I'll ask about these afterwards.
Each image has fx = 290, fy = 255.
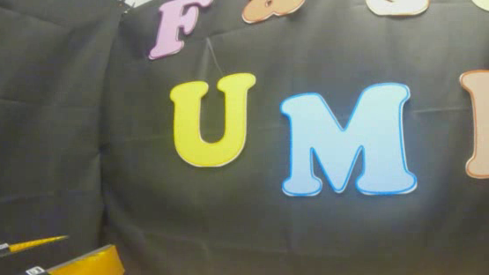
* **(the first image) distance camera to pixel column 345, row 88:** 28.3 inches
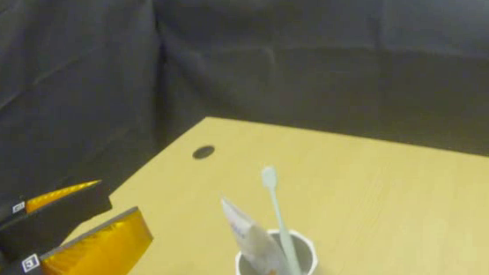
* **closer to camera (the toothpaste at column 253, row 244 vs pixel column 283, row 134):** the toothpaste at column 253, row 244
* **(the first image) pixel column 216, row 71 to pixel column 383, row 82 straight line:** 20.7 inches
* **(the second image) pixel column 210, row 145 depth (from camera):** 27.6 inches
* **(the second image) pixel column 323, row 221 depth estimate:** 15.2 inches
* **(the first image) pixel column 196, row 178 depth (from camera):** 34.1 inches
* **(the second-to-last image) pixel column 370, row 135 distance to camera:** 25.9 inches
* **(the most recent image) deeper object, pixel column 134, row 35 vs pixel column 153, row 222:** pixel column 134, row 35
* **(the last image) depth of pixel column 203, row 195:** 20.8 inches
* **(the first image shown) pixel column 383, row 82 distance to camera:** 26.6 inches
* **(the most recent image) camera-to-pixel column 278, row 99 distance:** 27.5 inches
